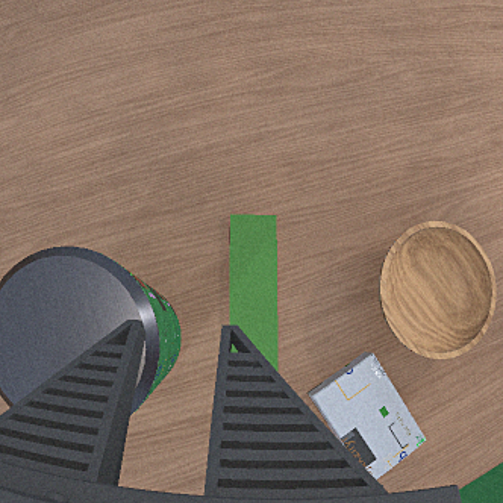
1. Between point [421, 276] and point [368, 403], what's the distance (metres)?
0.09 metres
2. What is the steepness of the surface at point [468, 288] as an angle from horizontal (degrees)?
33°
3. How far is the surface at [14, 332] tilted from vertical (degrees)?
90°
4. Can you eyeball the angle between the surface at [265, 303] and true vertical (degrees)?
90°
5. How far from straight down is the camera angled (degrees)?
12°
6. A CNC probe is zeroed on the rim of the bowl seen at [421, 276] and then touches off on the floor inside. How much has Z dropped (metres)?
0.02 metres
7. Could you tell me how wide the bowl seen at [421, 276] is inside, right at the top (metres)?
0.08 metres
